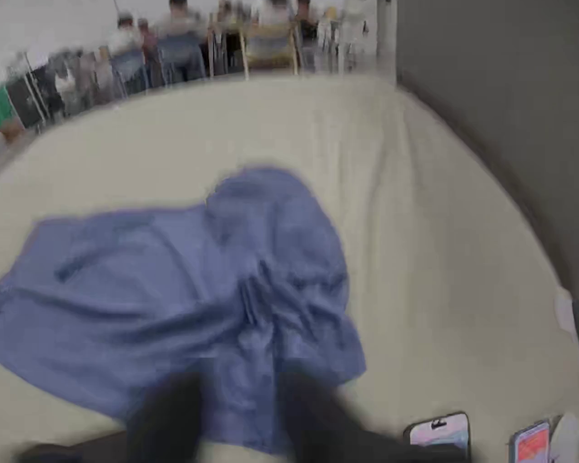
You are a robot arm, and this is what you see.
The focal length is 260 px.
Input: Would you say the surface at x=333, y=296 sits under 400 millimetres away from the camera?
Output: yes
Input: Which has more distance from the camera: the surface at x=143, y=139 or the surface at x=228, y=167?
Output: the surface at x=143, y=139
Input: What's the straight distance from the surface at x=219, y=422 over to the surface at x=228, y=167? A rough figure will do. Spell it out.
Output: four hundred forty-four millimetres
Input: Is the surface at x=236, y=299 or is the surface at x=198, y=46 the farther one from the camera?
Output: the surface at x=198, y=46
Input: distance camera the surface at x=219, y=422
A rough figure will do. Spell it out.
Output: one hundred ninety-nine millimetres
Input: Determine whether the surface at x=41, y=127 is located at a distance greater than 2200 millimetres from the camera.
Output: yes
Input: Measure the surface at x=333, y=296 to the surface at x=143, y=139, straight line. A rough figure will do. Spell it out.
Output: six hundred ninety-seven millimetres
